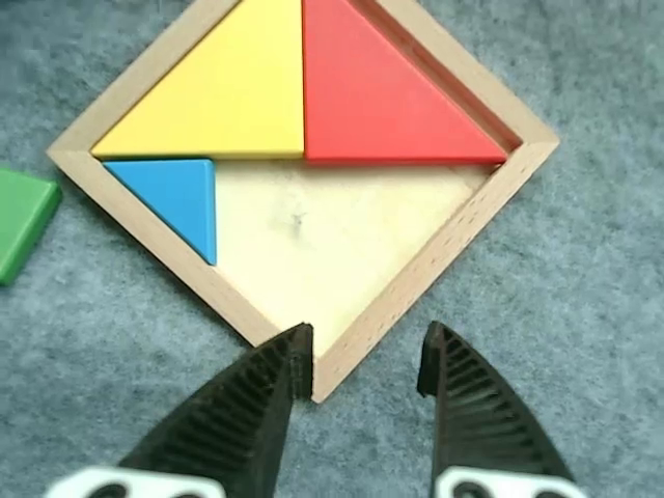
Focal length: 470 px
the point at (x=17, y=427) camera range:
0.150 m.
camera range to the point at (x=213, y=196):
0.153 m.
the point at (x=217, y=369) z distance from camera:
0.155 m.
range the point at (x=398, y=399) to the point at (x=17, y=427):
0.125 m.
the point at (x=402, y=244) distance from the point at (x=227, y=275):
0.060 m.
the point at (x=227, y=275) distance from viewpoint:
0.155 m.
distance from camera to the point at (x=303, y=452):
0.157 m.
